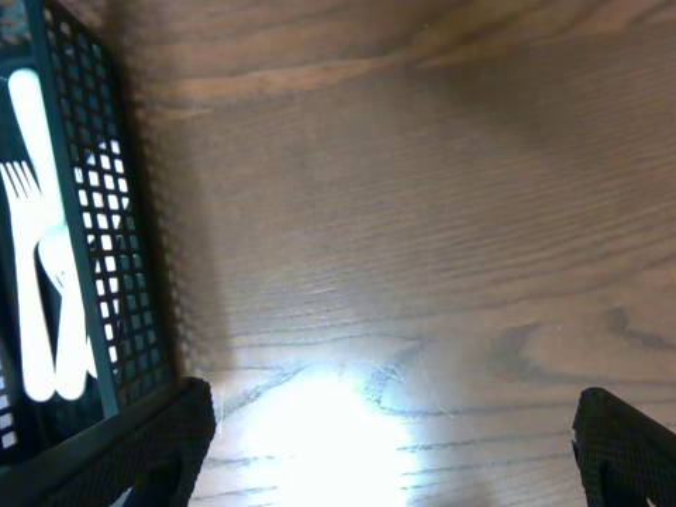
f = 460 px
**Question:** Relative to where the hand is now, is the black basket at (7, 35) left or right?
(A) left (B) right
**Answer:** A

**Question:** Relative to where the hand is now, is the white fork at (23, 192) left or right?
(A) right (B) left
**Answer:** B

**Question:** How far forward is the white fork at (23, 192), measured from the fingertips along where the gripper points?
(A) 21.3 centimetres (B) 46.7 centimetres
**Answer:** A

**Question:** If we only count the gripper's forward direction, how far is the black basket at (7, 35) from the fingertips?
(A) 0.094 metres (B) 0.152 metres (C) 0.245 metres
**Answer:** C

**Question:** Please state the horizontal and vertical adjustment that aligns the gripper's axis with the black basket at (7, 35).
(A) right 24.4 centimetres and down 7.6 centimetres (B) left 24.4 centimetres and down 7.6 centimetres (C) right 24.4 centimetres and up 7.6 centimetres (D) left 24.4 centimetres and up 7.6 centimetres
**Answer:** D

